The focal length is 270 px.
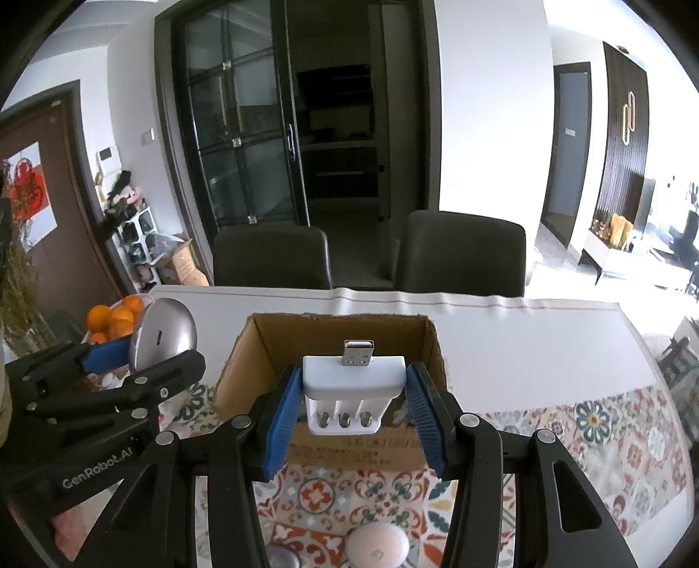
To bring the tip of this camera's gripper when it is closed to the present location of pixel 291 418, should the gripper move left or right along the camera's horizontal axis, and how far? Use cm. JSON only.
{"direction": "left", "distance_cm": 2.5}

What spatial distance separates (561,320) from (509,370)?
0.755 ft

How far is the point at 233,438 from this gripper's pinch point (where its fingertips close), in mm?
72

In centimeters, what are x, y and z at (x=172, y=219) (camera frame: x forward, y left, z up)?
(148.0, 124.0, 56.0)

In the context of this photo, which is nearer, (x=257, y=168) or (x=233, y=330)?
(x=233, y=330)

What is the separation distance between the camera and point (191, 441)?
6.7 centimetres

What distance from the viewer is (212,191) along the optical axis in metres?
1.468

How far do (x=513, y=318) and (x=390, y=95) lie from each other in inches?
50.32

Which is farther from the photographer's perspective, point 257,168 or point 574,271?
point 574,271

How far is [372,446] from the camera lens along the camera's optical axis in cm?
23.2

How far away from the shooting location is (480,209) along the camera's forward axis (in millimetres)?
1221

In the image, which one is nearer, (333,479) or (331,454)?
(331,454)

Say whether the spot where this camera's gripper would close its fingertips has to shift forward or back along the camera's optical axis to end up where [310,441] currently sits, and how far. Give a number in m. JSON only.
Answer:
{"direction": "forward", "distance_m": 0.106}

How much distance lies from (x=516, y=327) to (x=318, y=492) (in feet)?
1.561

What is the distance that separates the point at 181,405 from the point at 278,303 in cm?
31.5

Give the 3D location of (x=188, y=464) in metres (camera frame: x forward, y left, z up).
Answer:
(0.060, 0.051, -0.051)

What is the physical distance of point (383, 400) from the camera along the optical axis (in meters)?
0.133

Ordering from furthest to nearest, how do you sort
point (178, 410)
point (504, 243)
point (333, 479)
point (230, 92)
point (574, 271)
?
1. point (574, 271)
2. point (230, 92)
3. point (504, 243)
4. point (178, 410)
5. point (333, 479)

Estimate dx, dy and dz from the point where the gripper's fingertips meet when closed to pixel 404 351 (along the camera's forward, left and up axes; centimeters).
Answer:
(22.2, -6.8, -3.2)

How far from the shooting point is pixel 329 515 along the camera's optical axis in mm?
258

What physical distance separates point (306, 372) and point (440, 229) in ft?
2.228

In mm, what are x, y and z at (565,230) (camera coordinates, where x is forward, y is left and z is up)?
(2345, -2480, 822)

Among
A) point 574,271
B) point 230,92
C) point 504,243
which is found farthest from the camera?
point 574,271

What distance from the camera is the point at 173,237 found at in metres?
1.473

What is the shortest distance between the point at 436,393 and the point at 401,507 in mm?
282

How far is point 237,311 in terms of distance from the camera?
58.7 centimetres

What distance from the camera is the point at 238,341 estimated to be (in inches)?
11.87
